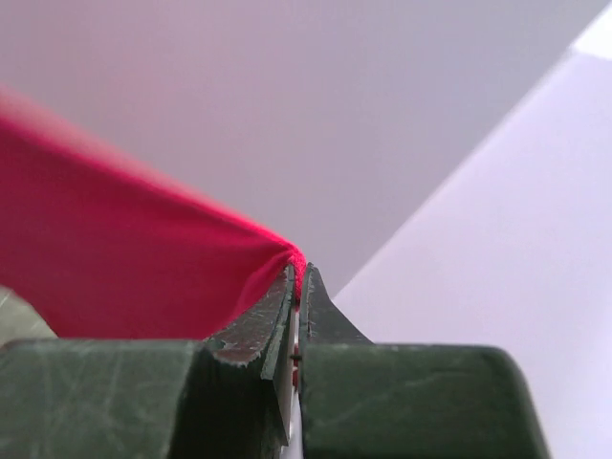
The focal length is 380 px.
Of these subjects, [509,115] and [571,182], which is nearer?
[571,182]

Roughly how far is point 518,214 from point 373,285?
31.4 cm

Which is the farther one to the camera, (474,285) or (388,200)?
(388,200)

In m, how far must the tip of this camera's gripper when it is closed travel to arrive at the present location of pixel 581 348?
0.384

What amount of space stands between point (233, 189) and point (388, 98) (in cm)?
34.2

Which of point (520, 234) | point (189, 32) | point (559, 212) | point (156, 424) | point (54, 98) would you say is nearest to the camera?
point (156, 424)

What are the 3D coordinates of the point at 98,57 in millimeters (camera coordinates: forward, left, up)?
(633, 367, 289)

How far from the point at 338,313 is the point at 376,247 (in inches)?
28.72

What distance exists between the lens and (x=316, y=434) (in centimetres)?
2.9

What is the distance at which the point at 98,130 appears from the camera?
2.285 ft

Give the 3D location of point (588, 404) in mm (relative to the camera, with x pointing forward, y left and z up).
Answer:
(356, -263, -169)

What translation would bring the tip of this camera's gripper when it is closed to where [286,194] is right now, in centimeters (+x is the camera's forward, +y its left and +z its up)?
(60.9, 4.9, 8.5)

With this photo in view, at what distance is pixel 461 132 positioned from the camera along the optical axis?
2.255 feet

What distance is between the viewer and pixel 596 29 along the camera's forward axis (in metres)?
0.599

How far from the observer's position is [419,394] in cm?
3.1

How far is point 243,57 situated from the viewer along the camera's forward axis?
2.084 ft

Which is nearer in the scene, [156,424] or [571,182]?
[156,424]

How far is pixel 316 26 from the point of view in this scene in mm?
612

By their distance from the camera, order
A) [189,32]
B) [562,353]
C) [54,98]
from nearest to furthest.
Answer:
1. [562,353]
2. [189,32]
3. [54,98]

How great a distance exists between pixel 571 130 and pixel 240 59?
0.529 meters

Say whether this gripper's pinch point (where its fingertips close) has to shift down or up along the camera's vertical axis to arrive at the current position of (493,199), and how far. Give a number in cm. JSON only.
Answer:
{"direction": "up", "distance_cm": 6.4}

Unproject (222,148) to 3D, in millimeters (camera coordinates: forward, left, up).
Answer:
(714, 173, 150)

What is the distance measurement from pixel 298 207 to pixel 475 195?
335mm

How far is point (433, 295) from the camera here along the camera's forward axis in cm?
59.3

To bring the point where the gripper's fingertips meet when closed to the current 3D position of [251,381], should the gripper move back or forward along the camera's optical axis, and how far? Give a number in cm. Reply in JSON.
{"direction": "back", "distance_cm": 10.3}

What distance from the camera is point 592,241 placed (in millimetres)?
435

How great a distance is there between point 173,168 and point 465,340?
1.946ft
